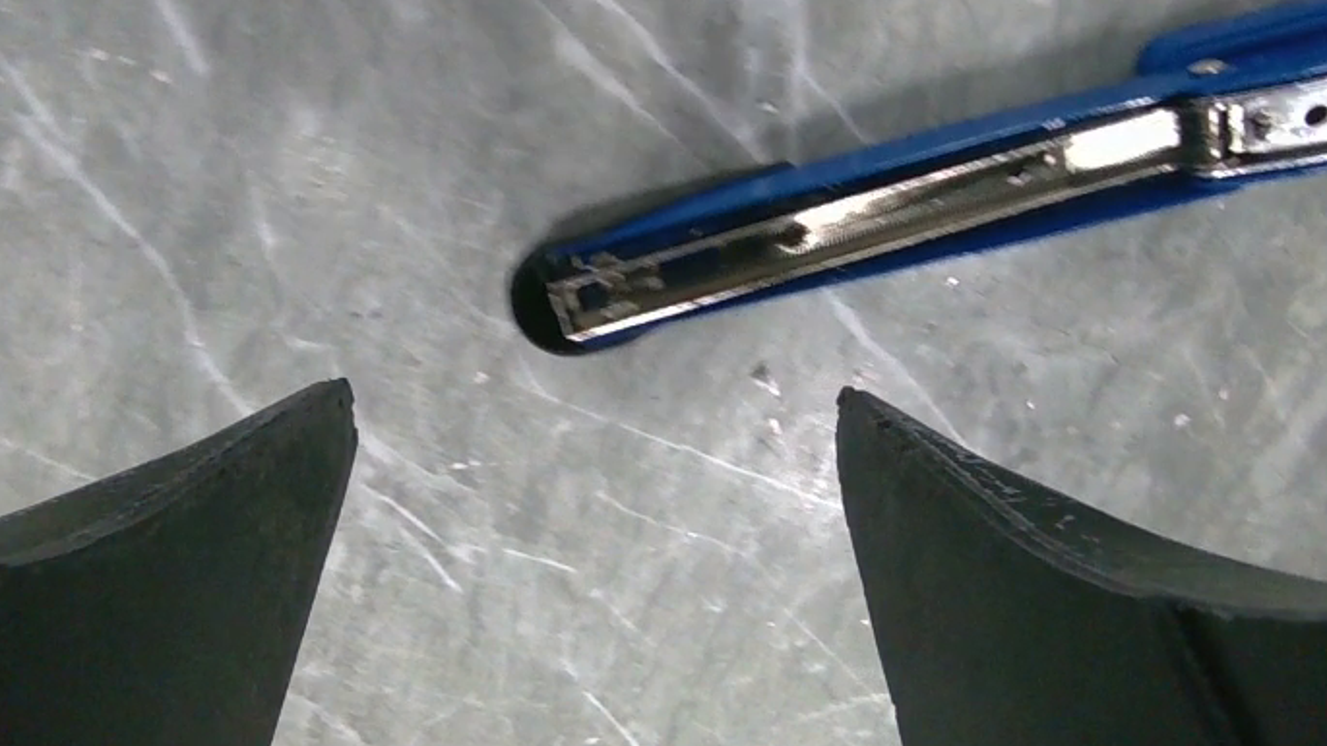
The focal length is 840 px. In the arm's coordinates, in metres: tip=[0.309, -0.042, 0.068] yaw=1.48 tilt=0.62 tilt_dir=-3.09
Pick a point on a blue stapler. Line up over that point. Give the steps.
Blue stapler: at (1275, 93)
Where the gripper would land: (622, 316)
Error right in the image: about 0.125 m
Error up in the image: about 0.055 m
Image right, in the arm's axes = (cos(yaw), sin(yaw)) = (cos(1.48), sin(1.48)) = (0.091, 0.996)
Image up, in the arm's axes = (-sin(yaw), cos(yaw)) = (-0.996, 0.091)
Move = error right * image right + error up * image up = 0.125 * (0.091, 0.996) + 0.055 * (-0.996, 0.091) = (-0.043, 0.130) m
New position = tip + move = (0.309, -0.042) + (-0.043, 0.130) = (0.266, 0.088) m
Distance to move = sqrt((-0.043)^2 + 0.130^2) = 0.137 m
Lined up to begin with (within 0.02 m)? 0.137 >= 0.02, so no
